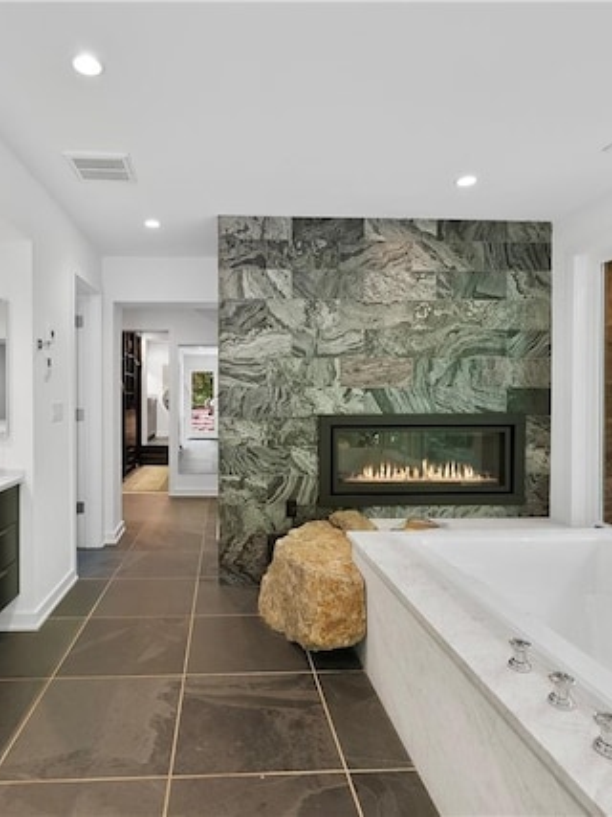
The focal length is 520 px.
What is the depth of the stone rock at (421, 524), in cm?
322.5
